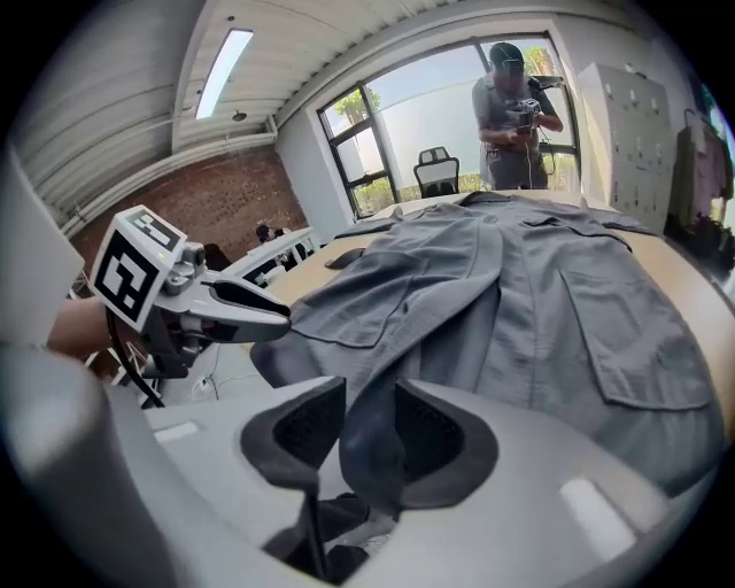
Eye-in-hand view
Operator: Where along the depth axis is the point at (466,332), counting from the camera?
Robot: 13.8 cm
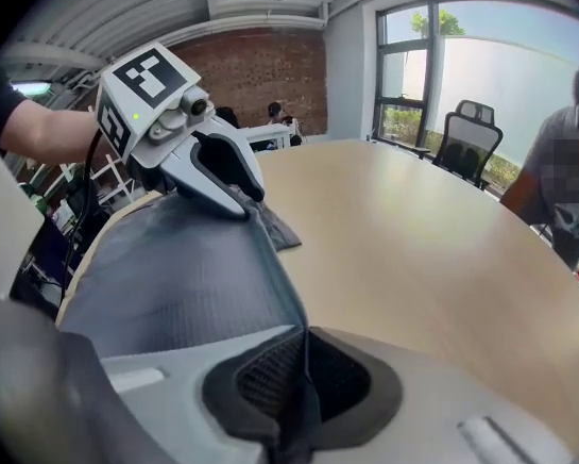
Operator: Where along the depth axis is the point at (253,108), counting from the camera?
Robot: 254.0 cm
